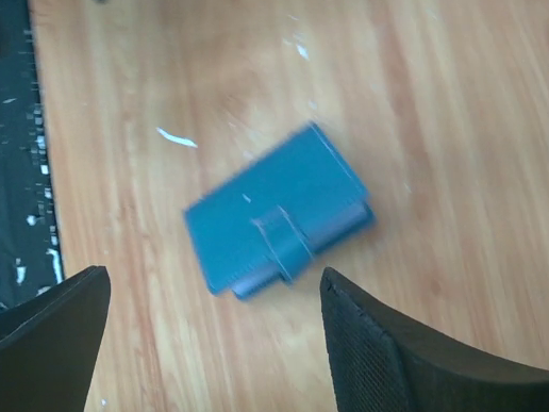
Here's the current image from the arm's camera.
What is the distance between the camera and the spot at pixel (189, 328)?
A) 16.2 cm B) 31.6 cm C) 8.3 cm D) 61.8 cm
B
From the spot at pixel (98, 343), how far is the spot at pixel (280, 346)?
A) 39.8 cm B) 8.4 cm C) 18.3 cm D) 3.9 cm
C
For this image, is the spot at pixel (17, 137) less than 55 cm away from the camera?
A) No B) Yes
B
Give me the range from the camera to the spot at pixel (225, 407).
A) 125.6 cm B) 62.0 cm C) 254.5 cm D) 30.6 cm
D
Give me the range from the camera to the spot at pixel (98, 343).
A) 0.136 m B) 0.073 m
A
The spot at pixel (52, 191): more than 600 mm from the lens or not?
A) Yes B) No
B
